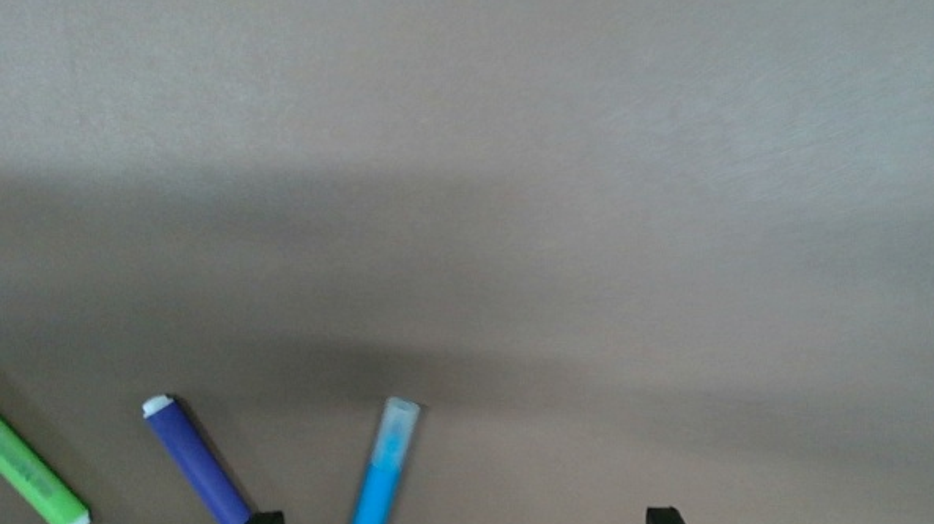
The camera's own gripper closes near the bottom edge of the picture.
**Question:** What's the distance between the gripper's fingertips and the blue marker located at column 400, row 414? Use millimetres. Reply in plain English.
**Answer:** Around 146 millimeters to the blue marker located at column 400, row 414.

